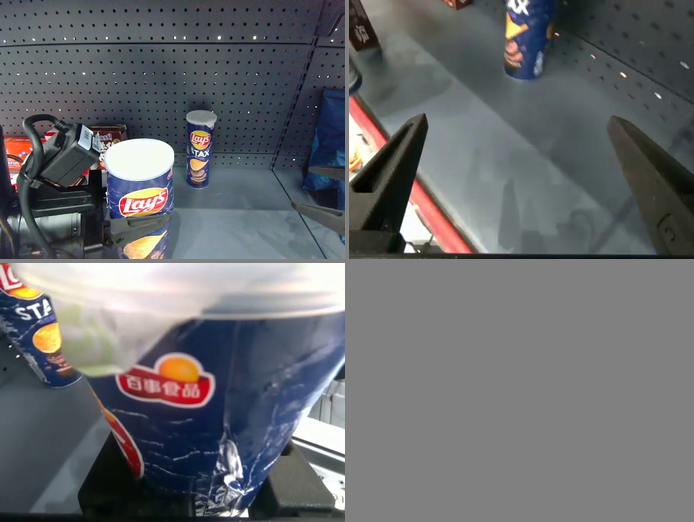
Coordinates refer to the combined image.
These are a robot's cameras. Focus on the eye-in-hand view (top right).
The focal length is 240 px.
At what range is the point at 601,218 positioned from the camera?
27.9 cm

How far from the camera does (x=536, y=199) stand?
0.282 metres

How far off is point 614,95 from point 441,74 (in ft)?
0.913

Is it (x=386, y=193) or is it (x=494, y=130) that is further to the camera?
(x=494, y=130)

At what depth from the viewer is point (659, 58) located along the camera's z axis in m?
0.290

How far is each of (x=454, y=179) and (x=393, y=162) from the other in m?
0.208

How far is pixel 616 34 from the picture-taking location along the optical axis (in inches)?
12.12

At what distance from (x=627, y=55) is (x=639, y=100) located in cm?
7.0

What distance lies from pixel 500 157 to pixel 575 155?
0.332 feet

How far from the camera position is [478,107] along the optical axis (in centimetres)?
34.9

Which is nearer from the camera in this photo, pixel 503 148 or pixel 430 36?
pixel 503 148

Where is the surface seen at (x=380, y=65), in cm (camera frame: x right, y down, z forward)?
(-24.6, -11.1, 38.6)

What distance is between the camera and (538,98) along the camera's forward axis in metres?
0.369

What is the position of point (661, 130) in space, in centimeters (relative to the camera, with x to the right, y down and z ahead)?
(20.0, 0.2, 34.9)

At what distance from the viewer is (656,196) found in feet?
0.290

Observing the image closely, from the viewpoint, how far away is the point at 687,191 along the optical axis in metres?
0.084

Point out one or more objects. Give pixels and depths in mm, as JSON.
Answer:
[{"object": "red strip", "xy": [381, 137], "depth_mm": 308}, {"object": "standing can", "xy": [527, 36], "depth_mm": 301}]

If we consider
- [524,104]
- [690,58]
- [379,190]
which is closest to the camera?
[379,190]
